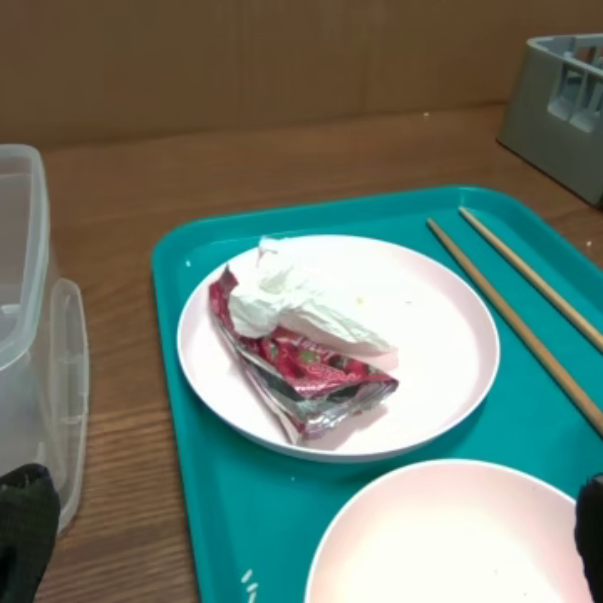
Query: In the wrist camera image, what side-to-side and up-down translation aligns the tool tip with the teal plastic tray located at (263, 496)? Spell it out.
Result: Three centimetres left; twelve centimetres down
Query: What distance is the small red wrapper located at (320, 386) from the camera at? Spell it out.
Result: Twenty-seven centimetres
Query: Sideways distance, fingertips to the large white round plate located at (443, 335)? Spell it out.
Result: Eight centimetres right
Query: Robot, how far forward along the gripper's pointing direction is the large white round plate located at (443, 335) from your fingertips? Spell it out.
Result: Twenty-two centimetres
